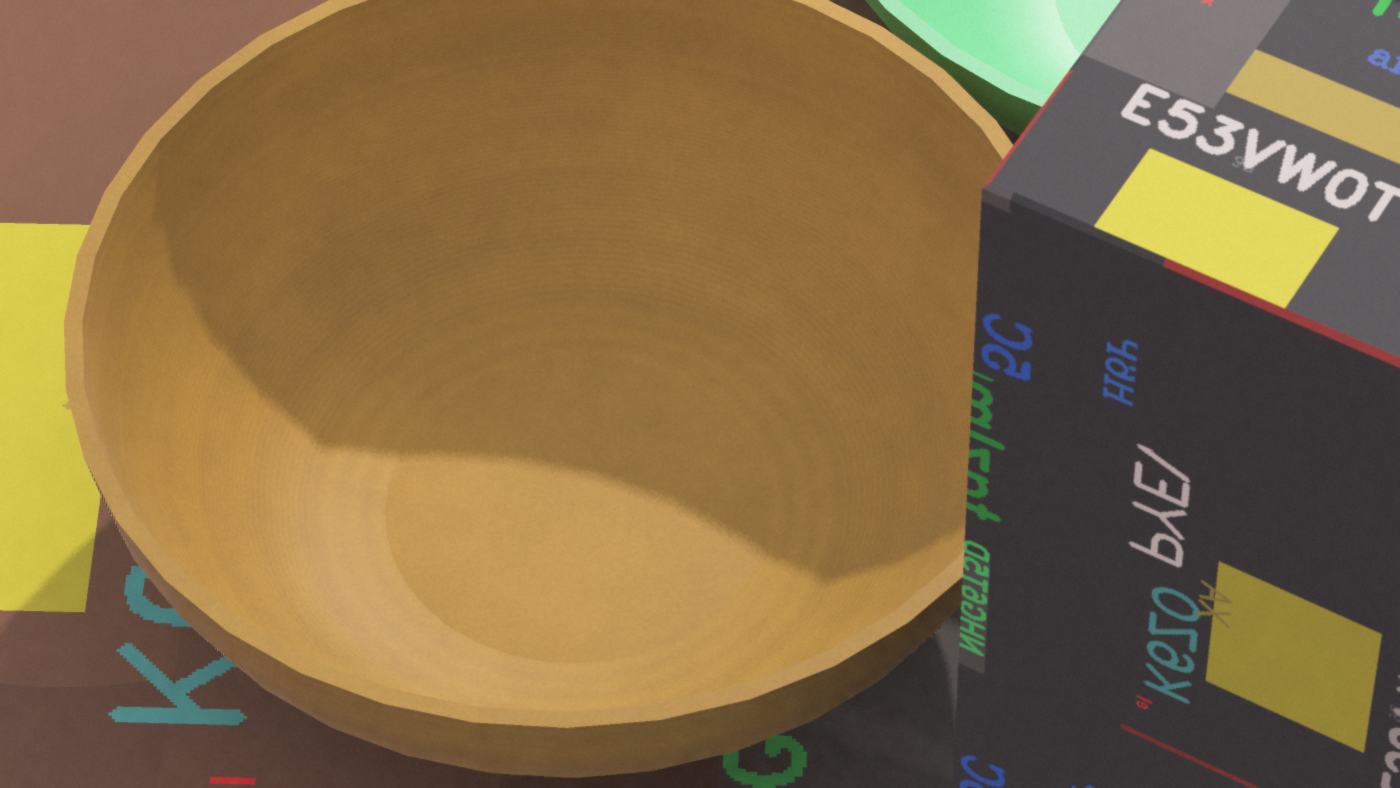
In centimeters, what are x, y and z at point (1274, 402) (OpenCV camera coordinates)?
(7.2, 0.1, 67.1)

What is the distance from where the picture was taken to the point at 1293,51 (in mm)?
685

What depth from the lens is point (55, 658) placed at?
0.895m

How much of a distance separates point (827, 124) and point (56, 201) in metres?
0.142

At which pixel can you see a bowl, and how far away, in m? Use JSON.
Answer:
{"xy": [546, 368], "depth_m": 0.928}

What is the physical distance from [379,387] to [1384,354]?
11.97 inches

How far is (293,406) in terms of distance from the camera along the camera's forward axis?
916 mm

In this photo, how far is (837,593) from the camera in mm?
892

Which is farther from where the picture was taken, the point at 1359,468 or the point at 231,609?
the point at 231,609

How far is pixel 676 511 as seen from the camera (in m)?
0.908

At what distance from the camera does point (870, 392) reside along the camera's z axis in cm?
91.5

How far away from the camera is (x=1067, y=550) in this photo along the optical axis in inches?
28.21

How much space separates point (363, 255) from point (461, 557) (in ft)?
0.199

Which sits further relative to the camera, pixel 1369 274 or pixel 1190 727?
pixel 1190 727

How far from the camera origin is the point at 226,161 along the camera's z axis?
911mm

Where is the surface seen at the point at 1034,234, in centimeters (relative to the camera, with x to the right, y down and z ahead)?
(4.2, -2.0, 67.2)

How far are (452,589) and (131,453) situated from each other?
0.196 ft
